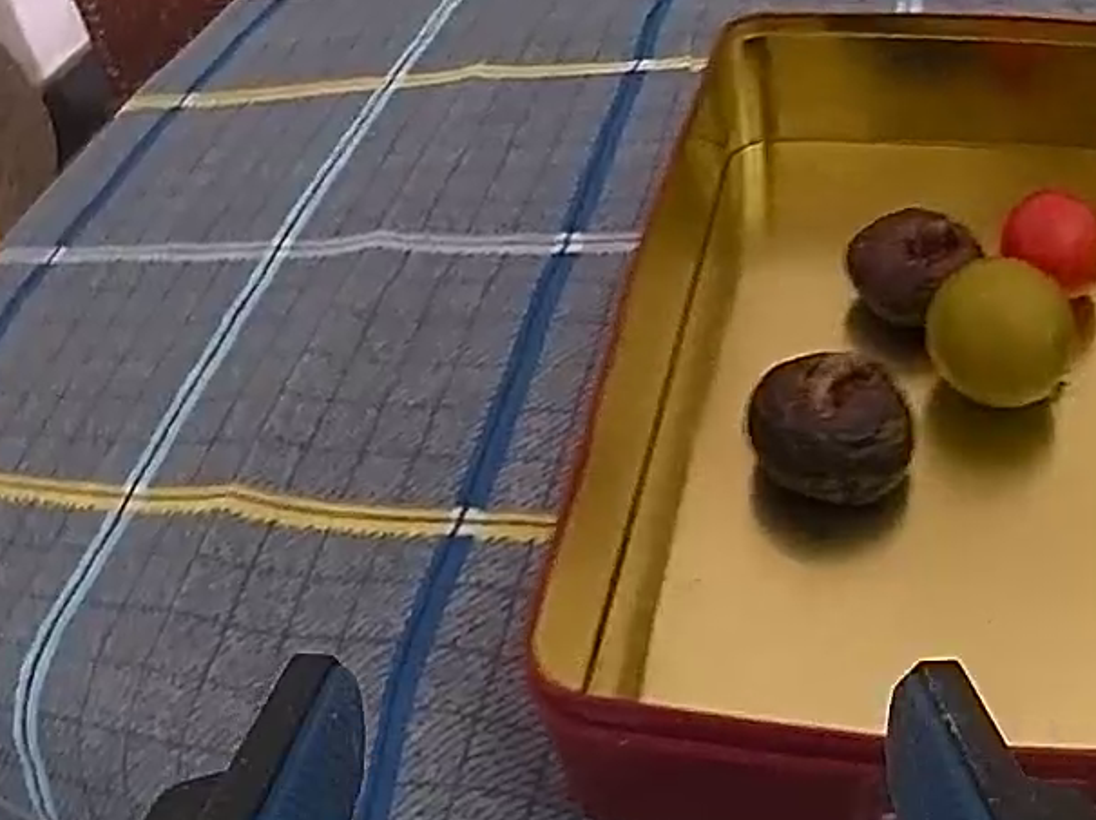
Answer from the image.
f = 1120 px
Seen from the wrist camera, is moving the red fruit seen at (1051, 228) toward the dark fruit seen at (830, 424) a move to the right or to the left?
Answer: left
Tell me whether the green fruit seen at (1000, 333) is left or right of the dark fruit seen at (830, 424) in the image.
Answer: right
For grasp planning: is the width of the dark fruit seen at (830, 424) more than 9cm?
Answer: no
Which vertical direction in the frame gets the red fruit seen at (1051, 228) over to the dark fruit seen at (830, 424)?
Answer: down
